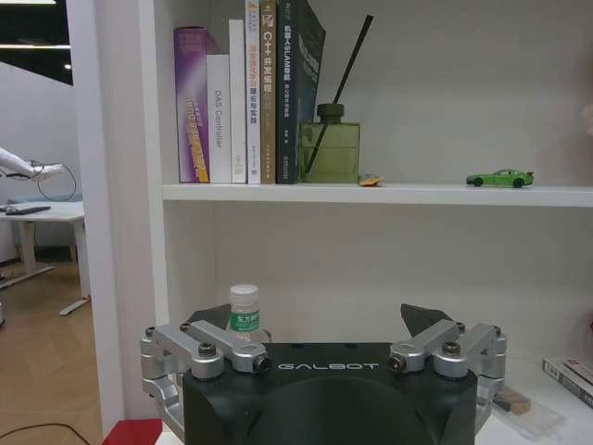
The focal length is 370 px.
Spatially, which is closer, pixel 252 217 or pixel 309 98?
pixel 309 98

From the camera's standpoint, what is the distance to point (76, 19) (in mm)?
645

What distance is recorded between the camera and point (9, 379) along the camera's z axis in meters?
1.87

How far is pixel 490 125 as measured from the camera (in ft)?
2.12

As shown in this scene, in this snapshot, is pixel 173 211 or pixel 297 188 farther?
pixel 173 211

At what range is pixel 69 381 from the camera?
185.0 cm

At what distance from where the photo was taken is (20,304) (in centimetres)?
279.5

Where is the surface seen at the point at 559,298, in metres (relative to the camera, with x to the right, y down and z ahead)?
(0.503, 0.136, 0.694)

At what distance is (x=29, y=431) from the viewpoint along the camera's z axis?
1521mm

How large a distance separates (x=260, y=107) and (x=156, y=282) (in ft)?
0.87

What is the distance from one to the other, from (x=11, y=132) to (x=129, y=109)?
12.726 ft

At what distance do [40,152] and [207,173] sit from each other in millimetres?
4347

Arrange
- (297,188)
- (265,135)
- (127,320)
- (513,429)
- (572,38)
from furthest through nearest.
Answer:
(127,320) → (572,38) → (513,429) → (265,135) → (297,188)

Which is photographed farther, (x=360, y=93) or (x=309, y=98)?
(x=360, y=93)

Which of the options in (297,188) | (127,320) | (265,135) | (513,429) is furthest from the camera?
(127,320)

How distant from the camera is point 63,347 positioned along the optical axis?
2.17 meters

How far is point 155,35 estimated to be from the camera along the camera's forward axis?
1.377 feet

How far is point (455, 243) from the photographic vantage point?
2.247 ft

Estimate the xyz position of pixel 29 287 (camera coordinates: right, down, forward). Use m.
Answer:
(-2.326, 0.524, 3.124)

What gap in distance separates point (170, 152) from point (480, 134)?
52.9 centimetres

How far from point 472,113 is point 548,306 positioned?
1.313ft

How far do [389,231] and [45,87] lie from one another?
15.347 feet

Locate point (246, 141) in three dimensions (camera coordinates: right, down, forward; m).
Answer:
(-0.069, -0.115, 0.487)
